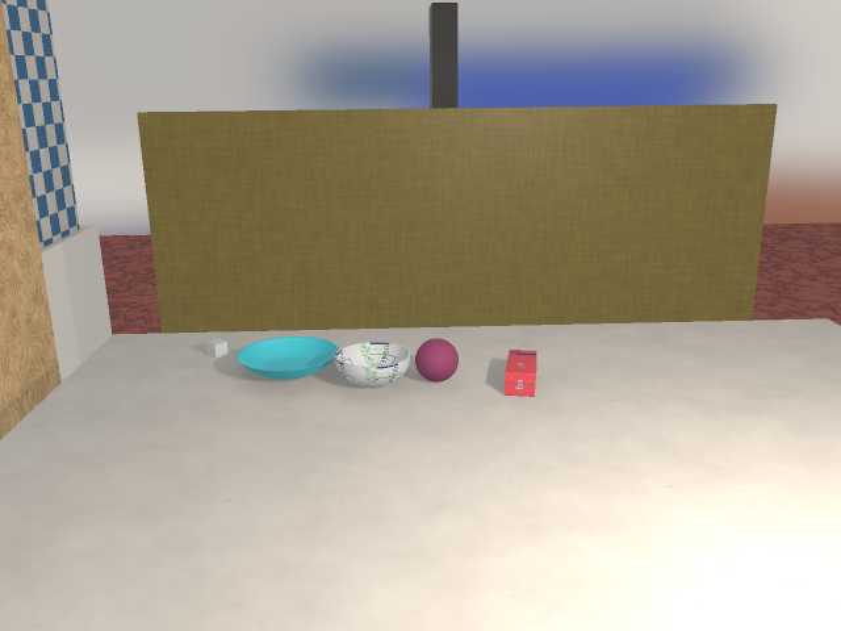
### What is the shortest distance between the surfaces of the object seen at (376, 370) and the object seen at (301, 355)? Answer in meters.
0.009 metres

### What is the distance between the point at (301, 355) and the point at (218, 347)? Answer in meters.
0.121 metres

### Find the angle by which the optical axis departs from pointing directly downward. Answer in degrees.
73 degrees

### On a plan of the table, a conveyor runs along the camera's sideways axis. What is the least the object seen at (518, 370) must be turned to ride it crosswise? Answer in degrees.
10 degrees

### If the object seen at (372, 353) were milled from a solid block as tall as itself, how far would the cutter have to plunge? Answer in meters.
0.037 metres

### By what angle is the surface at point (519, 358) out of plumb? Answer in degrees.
90 degrees

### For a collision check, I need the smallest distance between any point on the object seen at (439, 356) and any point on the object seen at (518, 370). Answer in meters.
0.063 metres

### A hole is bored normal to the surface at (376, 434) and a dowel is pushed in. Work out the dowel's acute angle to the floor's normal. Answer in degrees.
0 degrees

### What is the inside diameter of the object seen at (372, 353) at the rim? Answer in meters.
0.092 metres

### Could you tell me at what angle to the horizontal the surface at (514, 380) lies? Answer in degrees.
89 degrees

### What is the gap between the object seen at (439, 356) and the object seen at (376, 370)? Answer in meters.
0.006 metres

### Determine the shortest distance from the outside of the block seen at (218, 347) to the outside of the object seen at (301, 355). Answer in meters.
0.052 metres

